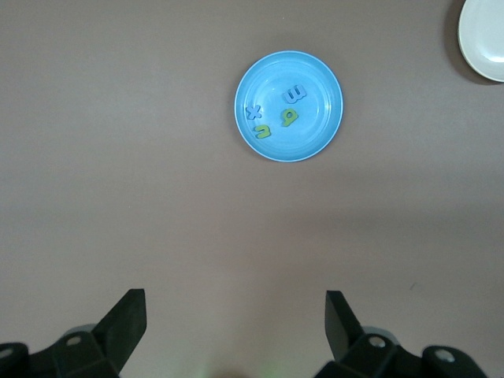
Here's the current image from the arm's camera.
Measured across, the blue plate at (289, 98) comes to 0.199 m.
